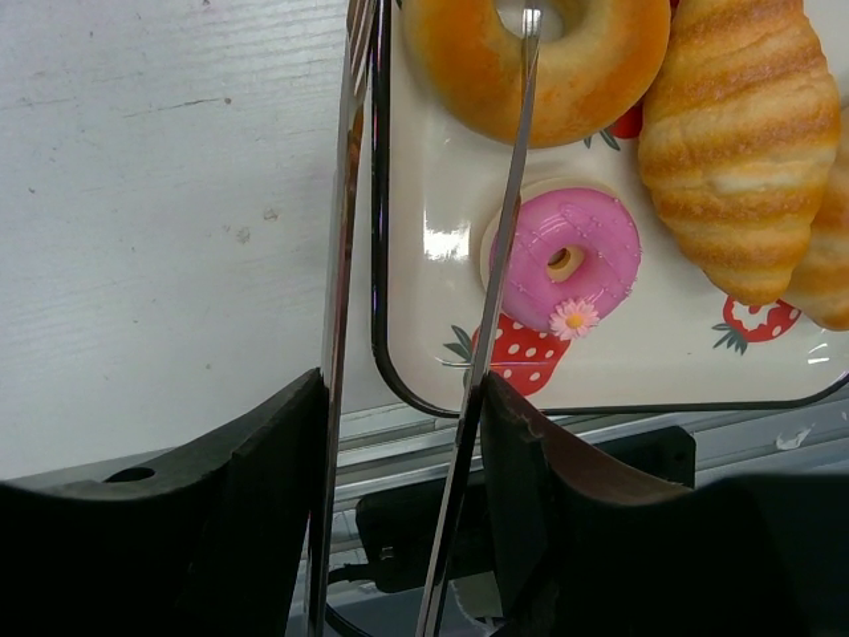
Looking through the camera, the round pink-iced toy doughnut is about 23 centimeters away.
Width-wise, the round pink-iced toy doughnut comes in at 6 centimeters.
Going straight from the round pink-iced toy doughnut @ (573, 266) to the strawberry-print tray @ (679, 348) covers 9 centimeters.
